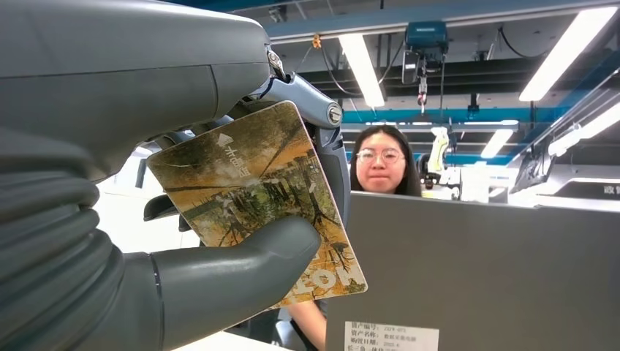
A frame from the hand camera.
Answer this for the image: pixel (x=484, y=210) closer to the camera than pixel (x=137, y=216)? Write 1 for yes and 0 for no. 1
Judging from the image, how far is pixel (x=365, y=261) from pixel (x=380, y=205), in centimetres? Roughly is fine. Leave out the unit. 4
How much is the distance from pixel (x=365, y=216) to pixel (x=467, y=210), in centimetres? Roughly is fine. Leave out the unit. 8
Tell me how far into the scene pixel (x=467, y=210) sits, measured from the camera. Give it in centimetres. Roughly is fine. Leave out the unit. 24
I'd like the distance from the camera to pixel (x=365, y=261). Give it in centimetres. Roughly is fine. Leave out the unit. 24
